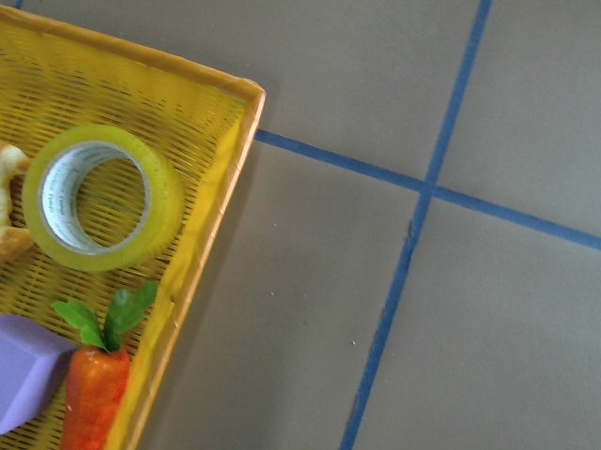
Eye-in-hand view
- What's the camera's distance to the spot at x=83, y=377? Measure in centimeters. Leave out the unit.
= 30.9
- How far is the spot at x=468, y=241 from where the picture was taken? Measure in centimeters. Leave out the unit.
= 35.6
- How far apart are the spot at x=508, y=185 and the spot at x=83, y=377 in real space, point to point? Measure in centimeters. Leave out the unit.
= 35.9
- Tell me by how much the spot at x=430, y=431 is farther from the camera than the spot at x=180, y=303. Measure in centimeters. Leave out the unit.
= 4.9
- At what distance from the camera does the spot at x=585, y=29 appear? Measure in centimeters. Leave out the unit.
= 36.6
